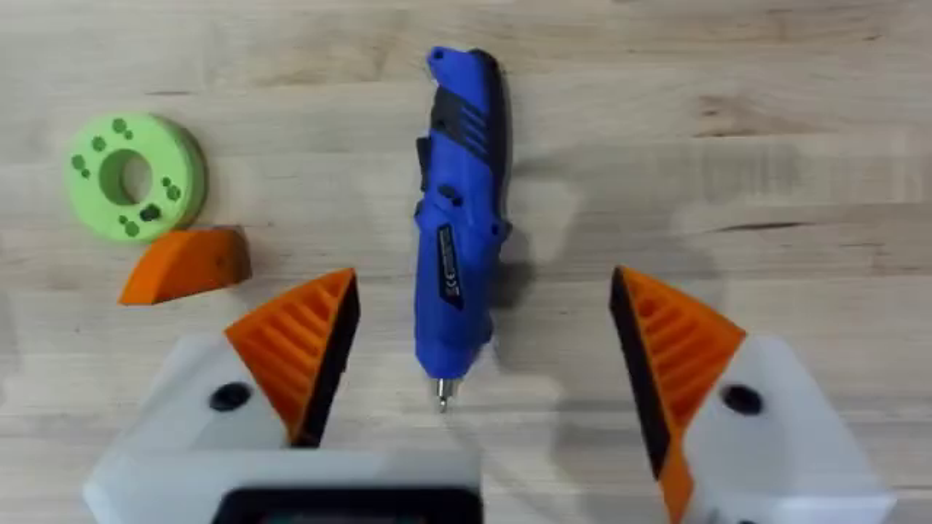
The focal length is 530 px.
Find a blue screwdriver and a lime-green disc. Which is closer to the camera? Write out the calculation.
Blue screwdriver: at (459, 219), depth ≈ 31.7 cm
Lime-green disc: at (134, 173), depth ≈ 37.1 cm
Comparison: 31.7 < 37.1
Closer: blue screwdriver
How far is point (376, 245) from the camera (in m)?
0.36
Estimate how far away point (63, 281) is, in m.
0.38
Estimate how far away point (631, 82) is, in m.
0.34
